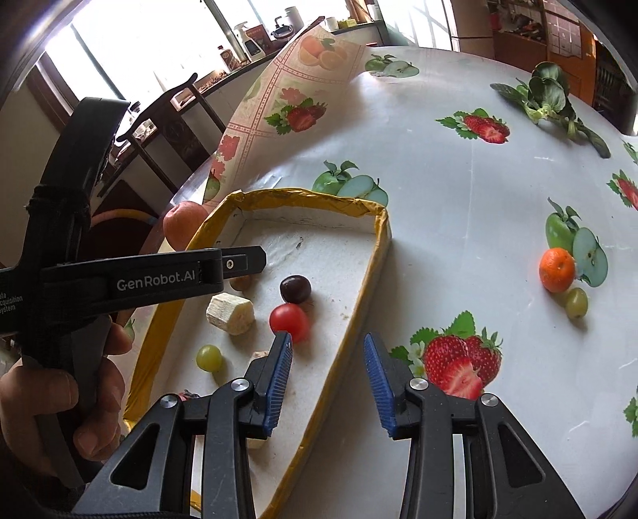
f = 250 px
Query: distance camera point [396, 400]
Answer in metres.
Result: approximately 0.072 metres
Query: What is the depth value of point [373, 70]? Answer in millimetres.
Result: approximately 290 millimetres
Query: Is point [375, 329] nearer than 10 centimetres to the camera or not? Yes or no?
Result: no
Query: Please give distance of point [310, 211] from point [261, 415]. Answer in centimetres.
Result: approximately 19.9 centimetres
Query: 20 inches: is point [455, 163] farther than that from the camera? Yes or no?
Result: no
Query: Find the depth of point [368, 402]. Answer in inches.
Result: approximately 6.2 inches
